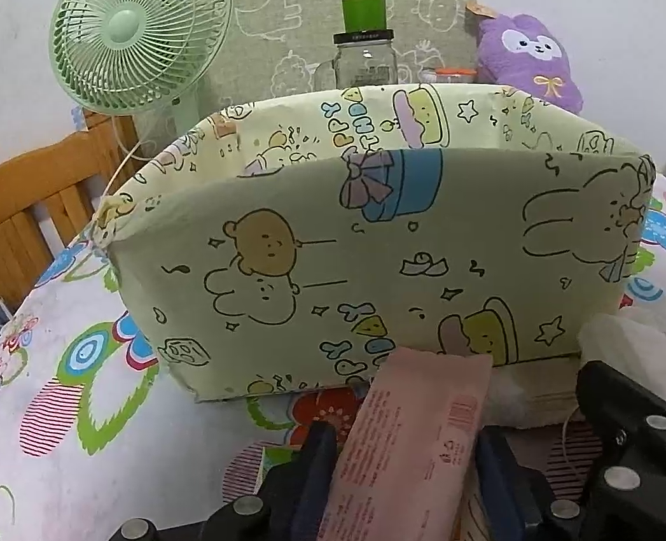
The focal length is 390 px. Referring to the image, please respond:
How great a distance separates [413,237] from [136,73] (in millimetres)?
385

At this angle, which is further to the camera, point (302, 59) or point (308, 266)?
point (302, 59)

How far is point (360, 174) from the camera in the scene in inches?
4.05

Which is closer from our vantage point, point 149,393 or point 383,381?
point 383,381

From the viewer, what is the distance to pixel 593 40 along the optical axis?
1.566ft

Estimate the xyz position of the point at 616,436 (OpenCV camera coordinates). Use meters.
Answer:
(0.072, 0.041, 0.075)

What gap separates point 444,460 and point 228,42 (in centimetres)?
61.9

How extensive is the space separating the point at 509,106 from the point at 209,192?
19.5 centimetres

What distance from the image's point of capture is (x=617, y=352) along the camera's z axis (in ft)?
0.358

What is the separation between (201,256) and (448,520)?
0.103 metres

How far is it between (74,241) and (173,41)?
0.813 feet

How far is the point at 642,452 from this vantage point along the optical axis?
0.196 feet

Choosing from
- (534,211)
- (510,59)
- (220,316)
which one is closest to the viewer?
(534,211)

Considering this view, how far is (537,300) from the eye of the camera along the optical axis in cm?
12.9

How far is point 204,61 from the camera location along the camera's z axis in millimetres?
370

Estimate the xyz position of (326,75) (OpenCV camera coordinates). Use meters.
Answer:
(-0.022, -0.301, 0.553)

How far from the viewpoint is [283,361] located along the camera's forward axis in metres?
0.145

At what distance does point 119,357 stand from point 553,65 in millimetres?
569

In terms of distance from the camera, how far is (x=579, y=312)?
0.132 metres

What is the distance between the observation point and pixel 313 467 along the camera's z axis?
9.2 centimetres

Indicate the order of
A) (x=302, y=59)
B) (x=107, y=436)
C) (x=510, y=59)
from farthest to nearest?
(x=302, y=59) > (x=510, y=59) > (x=107, y=436)

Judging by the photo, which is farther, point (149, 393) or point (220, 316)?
point (149, 393)

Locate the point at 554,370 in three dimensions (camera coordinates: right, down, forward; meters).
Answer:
(0.090, 0.040, 0.138)
